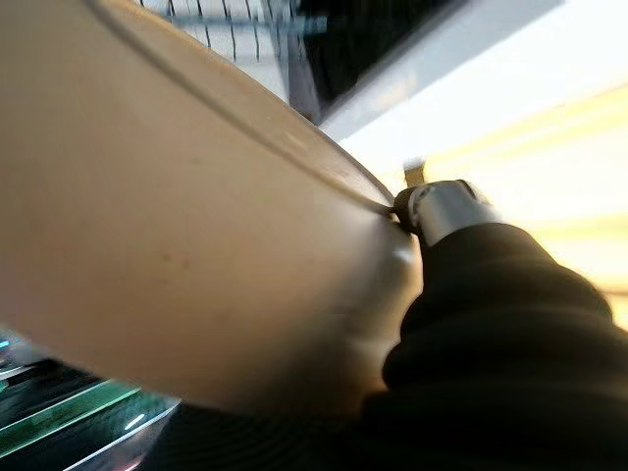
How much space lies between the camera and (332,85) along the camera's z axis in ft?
1.377

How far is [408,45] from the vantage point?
0.305 metres

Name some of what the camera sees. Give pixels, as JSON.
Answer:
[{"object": "beige plate", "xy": [177, 215]}]

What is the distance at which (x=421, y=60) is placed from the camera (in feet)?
0.971

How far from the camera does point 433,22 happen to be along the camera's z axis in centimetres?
27.9
